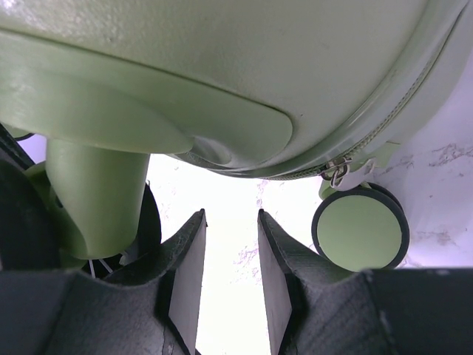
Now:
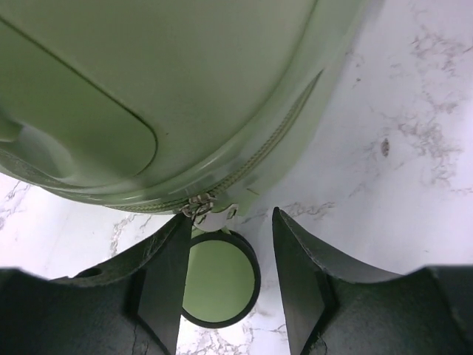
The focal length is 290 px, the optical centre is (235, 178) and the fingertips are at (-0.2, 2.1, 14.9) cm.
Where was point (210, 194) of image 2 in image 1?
[347, 157]
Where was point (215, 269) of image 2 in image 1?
[356, 223]
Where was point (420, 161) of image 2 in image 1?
out of view
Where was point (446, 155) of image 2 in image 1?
out of view
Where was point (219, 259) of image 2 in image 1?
[360, 213]
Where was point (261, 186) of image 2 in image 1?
[403, 136]
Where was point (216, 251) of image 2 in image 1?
[356, 205]
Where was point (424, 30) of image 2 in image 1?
out of view
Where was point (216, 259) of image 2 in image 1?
[356, 214]
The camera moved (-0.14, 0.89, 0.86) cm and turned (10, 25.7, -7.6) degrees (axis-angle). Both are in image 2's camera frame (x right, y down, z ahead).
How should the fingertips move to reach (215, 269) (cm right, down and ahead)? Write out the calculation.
Same point in image 1: (356, 223)
Lens distortion: small
Corrected for the turn = (356, 223) rotated by (-10, -25.7, 7.6) degrees = (212, 279)
Shift in y = 279 - 269 = 10 px
Pixels from centre = 279 - 178 = 101 px
Depth = (focal length * move down - pixels from centre * move ahead) / shift = (290 * 0.89 - 101 * 0.86) / 10 = (258.1 - 86.86) / 10 = 171.24 / 10 = 17.1 cm
Right of the camera = (x - centre x) * depth / focal length = (215 - 235) * 17.1 / 290 = -1.2 cm
Down from the camera = (y - centre y) * depth / focal length = (269 - 178) * 17.1 / 290 = 5.4 cm
Offset = (right, down, depth) - fingertips = (-1.2, 5.4, 17.1) - (-0.2, 2.1, 14.9) = (-1.0, 3.3, 2.2) cm
Would closing now pinch that exact spot? no
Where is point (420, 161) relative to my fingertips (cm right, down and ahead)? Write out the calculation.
Same point in image 1: out of view, so can't triangulate
Depth by eye ≈ 19.6 cm
Right of the camera ≈ 12.7 cm
Down from the camera ≈ -1.1 cm
Offset = (right, down, depth) - fingertips = (12.7, -1.1, 19.6) - (-0.2, 2.1, 14.9) = (12.9, -3.2, 4.7) cm
Would closing now pinch that exact spot? no
